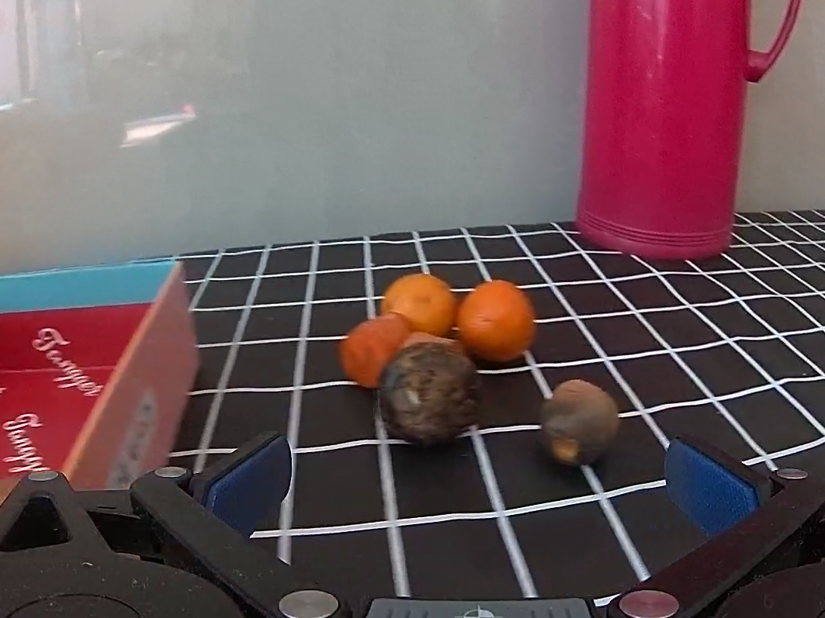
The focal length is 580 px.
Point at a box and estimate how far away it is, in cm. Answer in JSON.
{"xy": [59, 370], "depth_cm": 25.6}
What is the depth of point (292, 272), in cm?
38.8
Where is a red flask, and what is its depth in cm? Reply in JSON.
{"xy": [671, 61], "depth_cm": 36.8}
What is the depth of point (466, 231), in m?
0.462
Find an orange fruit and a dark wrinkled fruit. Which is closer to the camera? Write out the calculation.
Orange fruit: pixel (494, 317), depth ≈ 27.3 cm
Dark wrinkled fruit: pixel (430, 384), depth ≈ 21.4 cm
Compare the depths: 21.4 < 27.3
Closer to the camera: dark wrinkled fruit
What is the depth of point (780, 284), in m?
0.378
